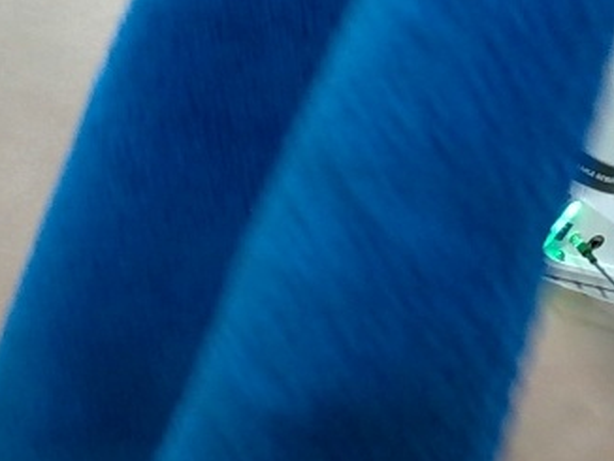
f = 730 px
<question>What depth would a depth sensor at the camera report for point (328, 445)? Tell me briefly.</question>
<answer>Measured from the camera, point (328, 445) is 8.8 cm away.</answer>
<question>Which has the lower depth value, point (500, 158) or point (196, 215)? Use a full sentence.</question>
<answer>Of point (500, 158) and point (196, 215), the one in front from the camera's view is point (500, 158).</answer>
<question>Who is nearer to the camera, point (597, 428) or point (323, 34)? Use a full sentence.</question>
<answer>In this photo, of point (597, 428) and point (323, 34), the one closer to the camera is point (323, 34).</answer>
